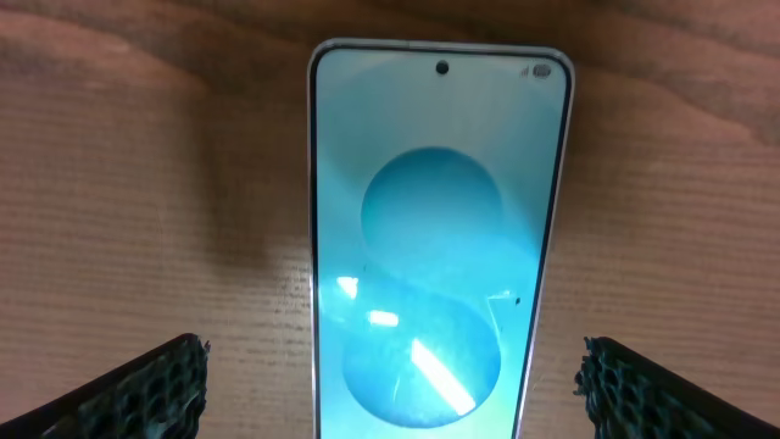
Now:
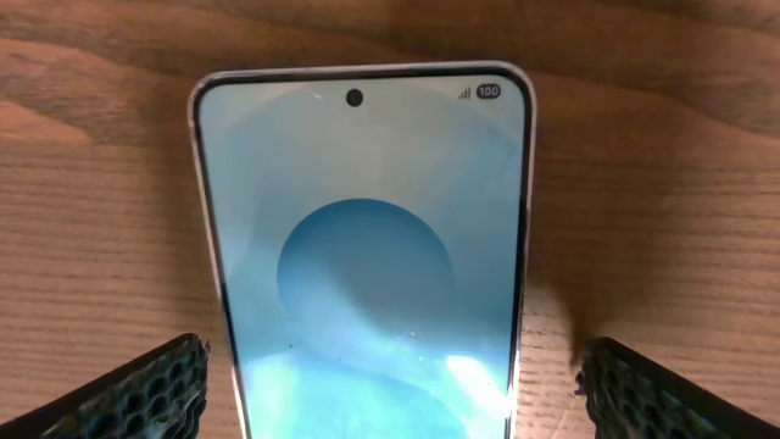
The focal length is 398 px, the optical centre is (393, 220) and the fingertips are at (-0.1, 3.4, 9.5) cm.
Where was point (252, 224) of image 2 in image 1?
[348, 164]
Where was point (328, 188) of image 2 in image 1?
[412, 138]
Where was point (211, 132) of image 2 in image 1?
[323, 88]
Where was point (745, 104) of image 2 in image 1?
[715, 97]
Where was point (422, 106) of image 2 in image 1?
[492, 78]
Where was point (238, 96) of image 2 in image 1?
[348, 60]
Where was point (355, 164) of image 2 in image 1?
[436, 119]
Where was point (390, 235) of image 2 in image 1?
[457, 178]
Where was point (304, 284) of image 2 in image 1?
[384, 215]
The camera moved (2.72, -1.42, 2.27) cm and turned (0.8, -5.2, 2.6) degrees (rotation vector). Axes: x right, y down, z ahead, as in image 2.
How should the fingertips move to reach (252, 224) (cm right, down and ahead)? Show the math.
In image 1: (348, 164)
Lens distortion: small
With the camera's turn undone = (348, 164) rotated by (-0.8, 5.2, -2.6) degrees = (382, 171)
Disparity in x = 382 - 252 = 130 px
Pixels from centre = 382 - 393 = -11 px
Depth = (focal length * move right - pixels from centre * move ahead) / disparity = (398 * 2.72 - (-11) * 2.27) / 130 = (1082.56 - (-24.97)) / 130 = 1107.53 / 130 = 8.5 cm
Right of the camera = (x - centre x) * depth / focal length = (252 - 393) * 8.5 / 398 = -3.0 cm
Down from the camera = (y - centre y) * depth / focal length = (224 - 220) * 8.5 / 398 = 0.1 cm
Offset = (right, down, depth) - fingertips = (-3.0, 0.1, 8.5) - (-0.1, 3.4, 9.5) = (-2.9, -3.3, -1.0) cm
Would closing now pinch that exact spot? no
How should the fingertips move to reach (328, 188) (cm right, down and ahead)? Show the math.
In image 1: (412, 138)
Lens distortion: small
With the camera's turn undone = (412, 138) rotated by (-0.8, 5.2, -2.6) degrees = (445, 142)
Disparity in x = 445 - 328 = 117 px
Pixels from centre = 445 - 393 = 52 px
Depth = (focal length * move right - pixels from centre * move ahead) / disparity = (398 * 2.72 - 52 * 2.27) / 117 = (1082.56 - 118.04) / 117 = 964.52 / 117 = 8.2 cm
Right of the camera = (x - centre x) * depth / focal length = (328 - 393) * 8.2 / 398 = -1.3 cm
Down from the camera = (y - centre y) * depth / focal length = (188 - 220) * 8.2 / 398 = -0.7 cm
Offset = (right, down, depth) - fingertips = (-1.3, -0.7, 8.2) - (-0.1, 3.4, 9.5) = (-1.2, -4.1, -1.3) cm
Would closing now pinch that exact spot? no
